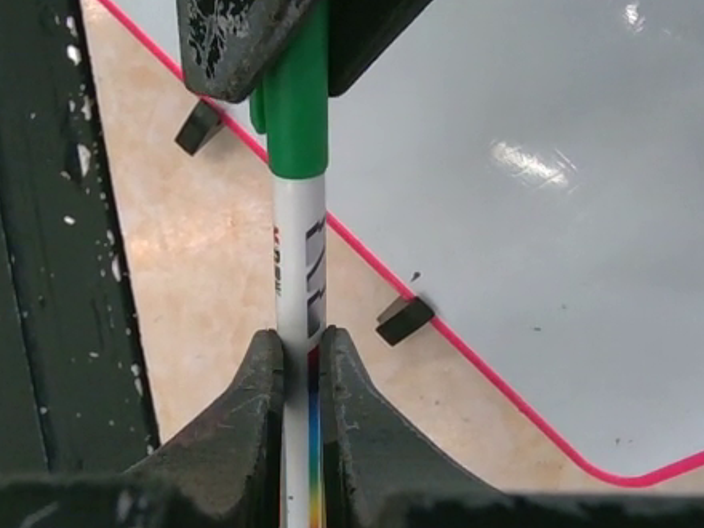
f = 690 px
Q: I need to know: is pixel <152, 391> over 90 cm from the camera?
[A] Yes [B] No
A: [B]
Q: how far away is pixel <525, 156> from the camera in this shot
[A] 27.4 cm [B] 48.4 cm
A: [A]
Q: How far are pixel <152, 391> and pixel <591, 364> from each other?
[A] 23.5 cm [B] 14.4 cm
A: [A]
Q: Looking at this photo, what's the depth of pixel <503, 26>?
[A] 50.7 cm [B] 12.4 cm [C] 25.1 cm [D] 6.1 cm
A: [C]
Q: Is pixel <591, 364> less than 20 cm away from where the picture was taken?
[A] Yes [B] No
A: [B]
